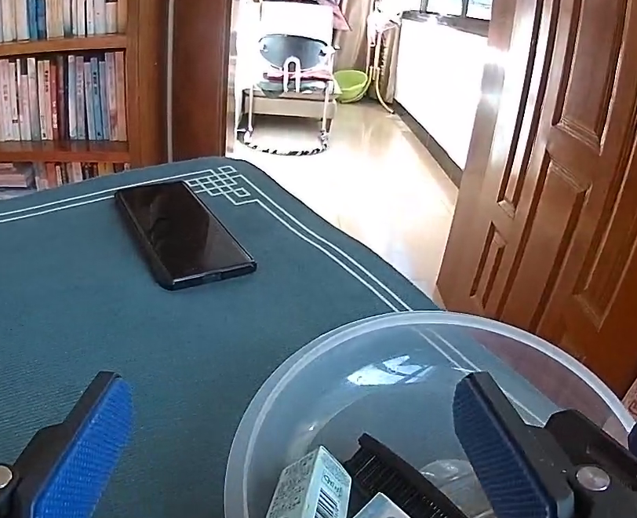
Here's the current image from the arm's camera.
greater camera distance (the surface at 354,107, the surface at 521,109):
surface at 354,107
real distance the surface at 521,109 to the surface at 59,252 (inches):
41.1
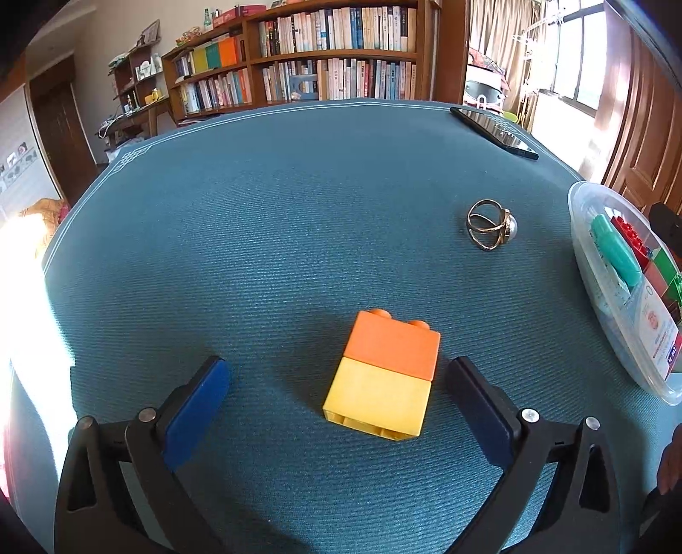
greater camera distance (the surface at 163,294, the surface at 502,416):
surface at 163,294
real distance the surface at 201,342 to the surface at 221,474 (inches):
2.5
